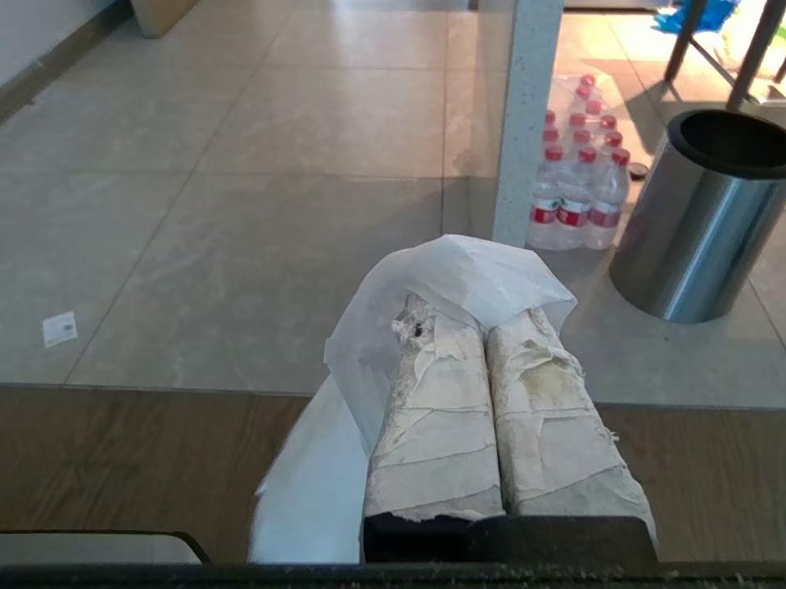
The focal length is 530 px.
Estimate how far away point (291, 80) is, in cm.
169.8
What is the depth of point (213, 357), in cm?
93.8
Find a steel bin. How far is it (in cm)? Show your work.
Position in the image: (702, 220)
Edge pixels: (652, 314), (751, 116)
Size in pixels = √((751 - 652)² + (314 - 116)²) = 221 px
Actual size ≈ 37.8 cm
Depth = focal length × actual size / size in pixels = 530 × 37.8 / 221 = 90.7 cm
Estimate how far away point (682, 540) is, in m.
0.735
